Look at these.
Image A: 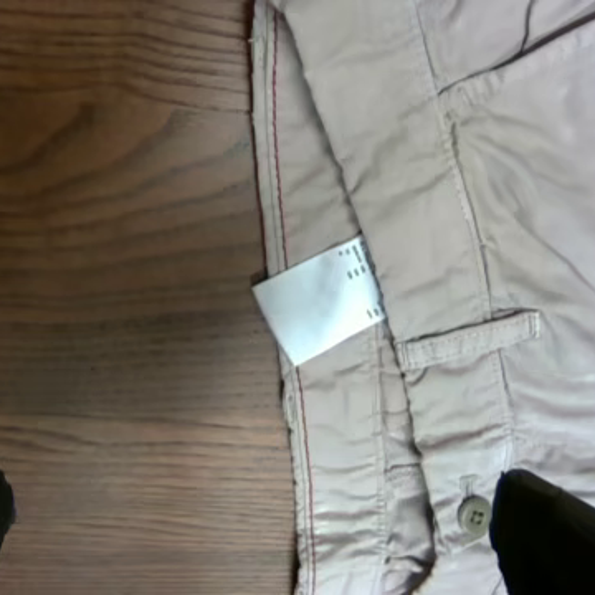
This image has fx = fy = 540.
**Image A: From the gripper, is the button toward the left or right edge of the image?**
Right

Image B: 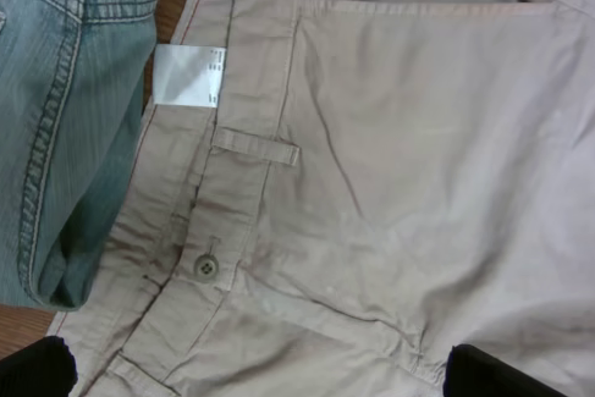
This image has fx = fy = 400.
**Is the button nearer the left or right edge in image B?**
Left

